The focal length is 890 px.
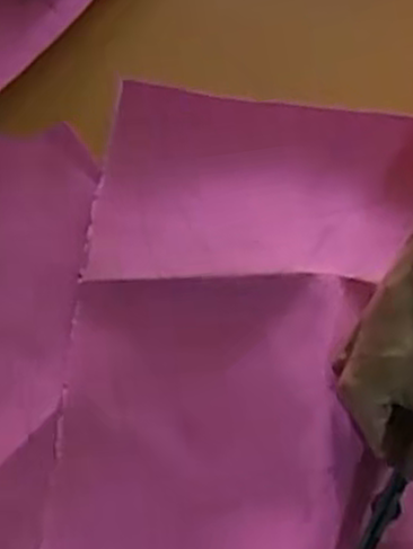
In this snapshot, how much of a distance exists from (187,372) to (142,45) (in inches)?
10.65

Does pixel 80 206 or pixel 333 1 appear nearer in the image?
pixel 80 206

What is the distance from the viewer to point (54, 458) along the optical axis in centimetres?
57.6

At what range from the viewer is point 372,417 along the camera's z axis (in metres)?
0.52

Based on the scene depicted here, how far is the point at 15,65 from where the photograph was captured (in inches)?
25.78

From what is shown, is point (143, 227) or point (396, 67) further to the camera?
point (396, 67)

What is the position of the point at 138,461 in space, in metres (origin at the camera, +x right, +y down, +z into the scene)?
(-0.043, 0.115, 0.573)

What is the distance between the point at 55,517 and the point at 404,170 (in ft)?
1.08

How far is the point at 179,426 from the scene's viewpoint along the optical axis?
57.6 centimetres

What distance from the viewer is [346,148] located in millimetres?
644

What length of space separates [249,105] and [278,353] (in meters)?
0.18

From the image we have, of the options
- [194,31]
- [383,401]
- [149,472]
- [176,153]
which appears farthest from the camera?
[194,31]

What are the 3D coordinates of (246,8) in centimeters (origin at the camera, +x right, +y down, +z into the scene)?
(3.4, -21.8, 71.1)

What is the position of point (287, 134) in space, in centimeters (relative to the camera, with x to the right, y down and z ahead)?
(5.9, -10.2, 64.4)

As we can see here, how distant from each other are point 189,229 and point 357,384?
0.17m

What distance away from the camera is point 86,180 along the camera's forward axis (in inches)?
24.85

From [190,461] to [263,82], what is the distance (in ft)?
1.05

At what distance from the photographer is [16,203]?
62.3 cm

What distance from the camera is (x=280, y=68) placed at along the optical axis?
725 millimetres

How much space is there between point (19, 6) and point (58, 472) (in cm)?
34.9

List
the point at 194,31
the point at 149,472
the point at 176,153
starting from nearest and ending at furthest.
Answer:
the point at 149,472 < the point at 176,153 < the point at 194,31

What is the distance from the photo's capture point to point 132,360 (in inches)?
23.23
